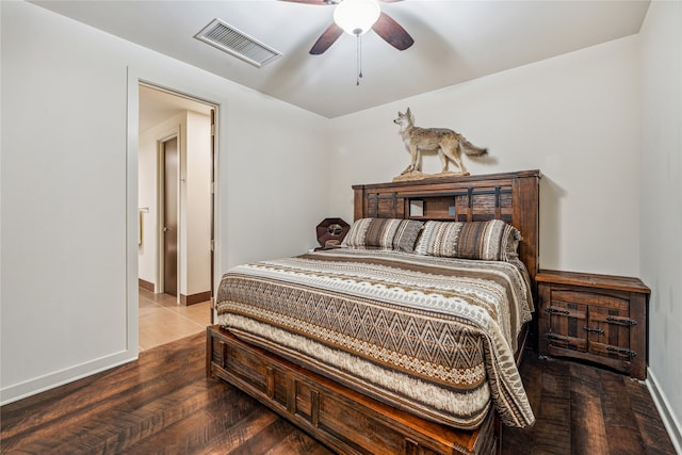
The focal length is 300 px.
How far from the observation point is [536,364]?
232cm

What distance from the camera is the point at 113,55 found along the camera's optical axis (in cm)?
230

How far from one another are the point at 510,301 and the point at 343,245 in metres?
1.82

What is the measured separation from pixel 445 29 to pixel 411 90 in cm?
108

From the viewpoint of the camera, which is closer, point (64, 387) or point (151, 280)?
point (64, 387)

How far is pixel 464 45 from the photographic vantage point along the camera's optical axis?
8.14 feet

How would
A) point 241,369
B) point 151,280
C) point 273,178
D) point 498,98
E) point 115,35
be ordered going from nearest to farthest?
point 241,369, point 115,35, point 498,98, point 273,178, point 151,280

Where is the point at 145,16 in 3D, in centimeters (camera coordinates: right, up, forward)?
(-137, 148, 211)

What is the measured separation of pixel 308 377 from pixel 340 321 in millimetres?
352

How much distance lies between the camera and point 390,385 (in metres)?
1.25

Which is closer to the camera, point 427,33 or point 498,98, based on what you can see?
point 427,33

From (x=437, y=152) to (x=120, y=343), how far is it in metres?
3.45

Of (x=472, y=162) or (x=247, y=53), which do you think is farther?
(x=472, y=162)

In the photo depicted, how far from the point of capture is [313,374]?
152 centimetres

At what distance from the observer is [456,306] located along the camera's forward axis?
1.19 metres

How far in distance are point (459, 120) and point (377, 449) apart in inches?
120

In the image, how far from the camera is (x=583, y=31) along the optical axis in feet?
7.61

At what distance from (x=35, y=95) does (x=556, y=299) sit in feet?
13.1

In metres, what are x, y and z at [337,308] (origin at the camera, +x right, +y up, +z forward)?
(-0.02, -0.39, 1.44)

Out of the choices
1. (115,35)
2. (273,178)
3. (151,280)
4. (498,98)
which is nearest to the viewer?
(115,35)

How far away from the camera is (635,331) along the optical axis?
6.84 feet

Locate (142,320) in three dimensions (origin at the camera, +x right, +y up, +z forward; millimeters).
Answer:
(-2186, -1020, 3311)

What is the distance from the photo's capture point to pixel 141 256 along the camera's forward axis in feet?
15.8
